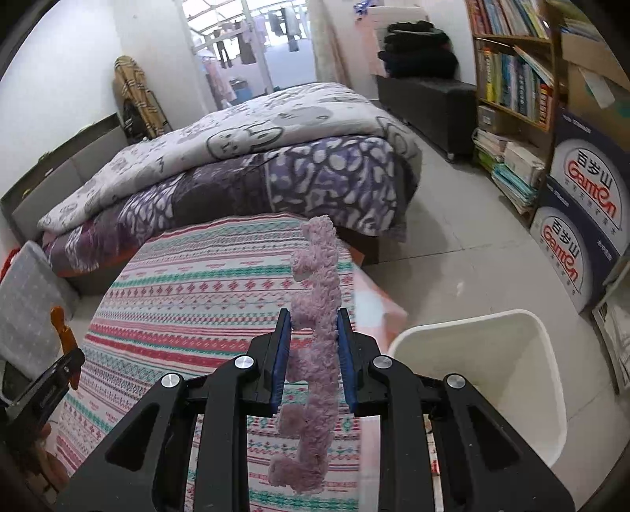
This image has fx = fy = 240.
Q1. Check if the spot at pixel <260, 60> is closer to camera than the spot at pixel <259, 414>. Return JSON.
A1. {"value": false}

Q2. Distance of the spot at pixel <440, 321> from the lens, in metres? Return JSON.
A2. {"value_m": 0.518}

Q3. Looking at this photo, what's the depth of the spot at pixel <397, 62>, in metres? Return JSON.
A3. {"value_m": 1.140}

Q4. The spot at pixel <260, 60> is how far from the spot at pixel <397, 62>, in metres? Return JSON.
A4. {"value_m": 1.471}

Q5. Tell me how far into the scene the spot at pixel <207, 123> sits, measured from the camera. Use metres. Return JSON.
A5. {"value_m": 1.132}

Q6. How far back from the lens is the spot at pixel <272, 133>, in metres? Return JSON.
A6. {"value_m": 0.515}

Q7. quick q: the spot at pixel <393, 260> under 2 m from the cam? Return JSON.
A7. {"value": true}

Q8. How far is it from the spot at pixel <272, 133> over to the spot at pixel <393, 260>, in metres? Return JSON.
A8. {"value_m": 0.478}

